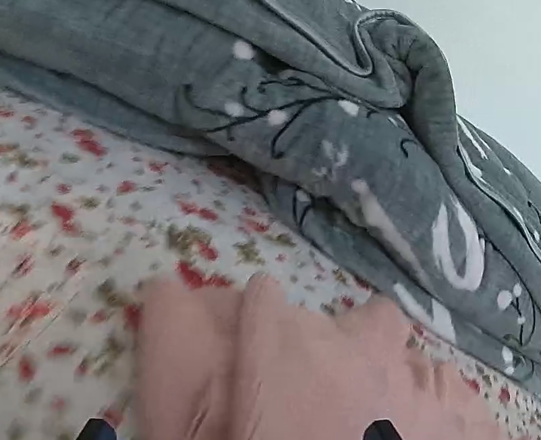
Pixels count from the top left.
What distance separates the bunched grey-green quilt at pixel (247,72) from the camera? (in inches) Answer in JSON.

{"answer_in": 13}

